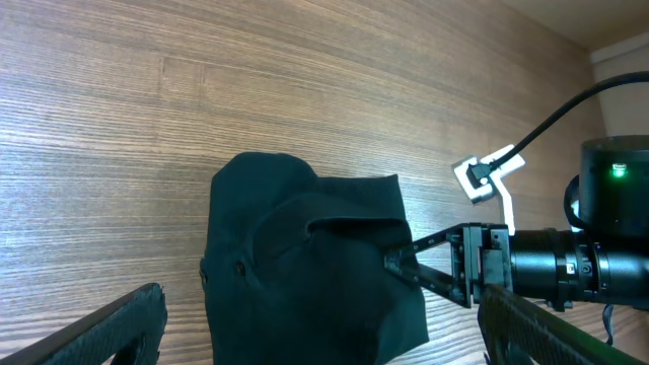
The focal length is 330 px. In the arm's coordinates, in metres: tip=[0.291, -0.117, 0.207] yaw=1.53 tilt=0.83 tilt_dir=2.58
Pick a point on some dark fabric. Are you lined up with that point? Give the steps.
Dark fabric: at (318, 260)
Where the gripper would land if lowered straight down: (201, 274)
Error right in the picture ≈ 0.107 m
Error up in the picture ≈ 0.014 m
Picture right, in the arm's axes = (cos(yaw), sin(yaw)) = (cos(1.53), sin(1.53)) = (0.041, 0.999)
Picture up, in the arm's axes = (-sin(yaw), cos(yaw)) = (-0.999, 0.041)
Move = error right × picture right + error up × picture up = 0.107 × (0.041, 0.999) + 0.014 × (-0.999, 0.041) = (-0.010, 0.107) m
Goal = tip + move = (0.291, -0.117) + (-0.010, 0.107) = (0.281, -0.010) m
Length of the move = √((-0.010)² + 0.107²) = 0.107 m
Lined up (within 0.02 m)? 0.107 ≥ 0.02, so no
